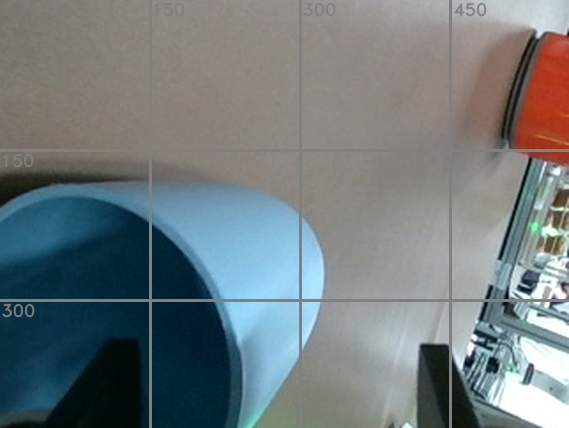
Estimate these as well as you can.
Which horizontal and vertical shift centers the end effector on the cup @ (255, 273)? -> Left 0.6 cm / up 3.0 cm
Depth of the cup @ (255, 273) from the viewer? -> 16.5 cm
